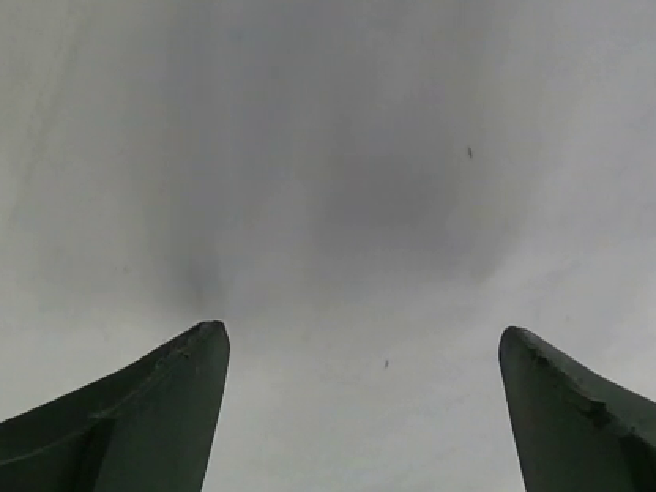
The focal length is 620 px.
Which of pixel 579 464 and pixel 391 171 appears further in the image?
pixel 391 171

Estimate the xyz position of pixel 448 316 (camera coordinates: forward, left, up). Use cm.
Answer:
(17.3, -3.4, -2.0)

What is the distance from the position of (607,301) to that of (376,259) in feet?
0.240

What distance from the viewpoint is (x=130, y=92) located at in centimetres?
13.6

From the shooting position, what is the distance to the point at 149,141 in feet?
0.463

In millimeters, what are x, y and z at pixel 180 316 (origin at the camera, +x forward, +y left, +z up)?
(164, 38, -18)

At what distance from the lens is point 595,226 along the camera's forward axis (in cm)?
16.4

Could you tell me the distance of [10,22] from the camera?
0.417 ft

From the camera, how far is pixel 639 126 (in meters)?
0.151

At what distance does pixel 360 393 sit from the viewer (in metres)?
0.183

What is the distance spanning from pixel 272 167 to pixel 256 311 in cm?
4.1

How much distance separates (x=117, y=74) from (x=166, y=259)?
45 mm

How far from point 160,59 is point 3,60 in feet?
0.101

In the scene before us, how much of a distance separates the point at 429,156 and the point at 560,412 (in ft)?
0.231

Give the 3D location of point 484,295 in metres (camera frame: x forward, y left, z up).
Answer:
(0.171, -0.044, -0.014)

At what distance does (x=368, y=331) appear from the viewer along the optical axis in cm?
17.2

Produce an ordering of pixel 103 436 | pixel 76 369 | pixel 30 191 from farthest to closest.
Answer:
pixel 76 369
pixel 30 191
pixel 103 436

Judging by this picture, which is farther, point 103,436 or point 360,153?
point 360,153

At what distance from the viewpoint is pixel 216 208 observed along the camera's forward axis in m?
0.150

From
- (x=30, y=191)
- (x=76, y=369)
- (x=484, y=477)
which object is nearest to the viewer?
(x=30, y=191)

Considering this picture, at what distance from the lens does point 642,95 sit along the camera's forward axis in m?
0.147

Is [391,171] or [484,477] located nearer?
[391,171]
